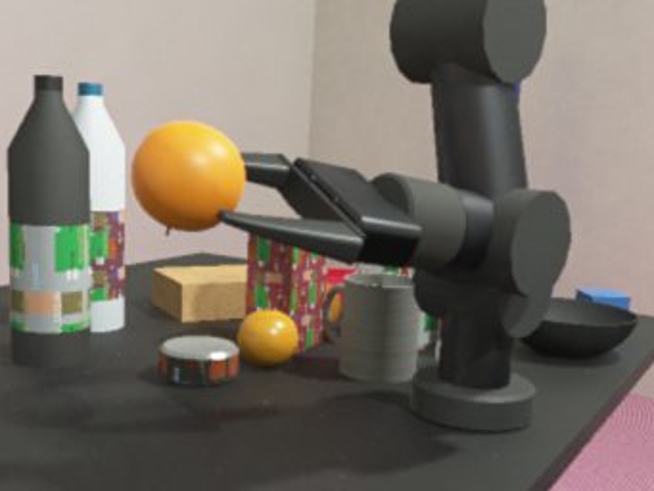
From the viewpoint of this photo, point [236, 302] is 47 inches away.
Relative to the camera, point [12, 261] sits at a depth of 36 inches.
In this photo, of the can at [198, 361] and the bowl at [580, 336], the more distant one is the bowl.
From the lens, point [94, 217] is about 42 inches away.
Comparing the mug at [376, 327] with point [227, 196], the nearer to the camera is point [227, 196].
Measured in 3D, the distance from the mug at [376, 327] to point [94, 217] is 15 inches.
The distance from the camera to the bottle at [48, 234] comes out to 35 inches.
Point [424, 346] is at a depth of 43 inches.
